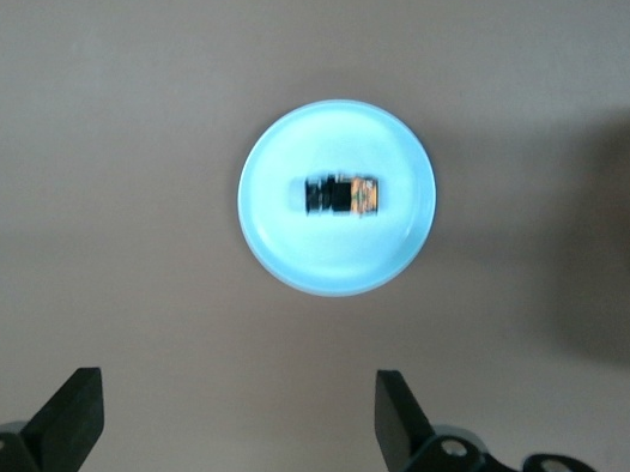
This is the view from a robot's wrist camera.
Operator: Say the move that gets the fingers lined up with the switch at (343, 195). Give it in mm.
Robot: right by 78 mm and up by 61 mm
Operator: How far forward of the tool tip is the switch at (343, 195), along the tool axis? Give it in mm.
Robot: around 270 mm
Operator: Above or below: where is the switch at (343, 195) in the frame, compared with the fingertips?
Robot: above
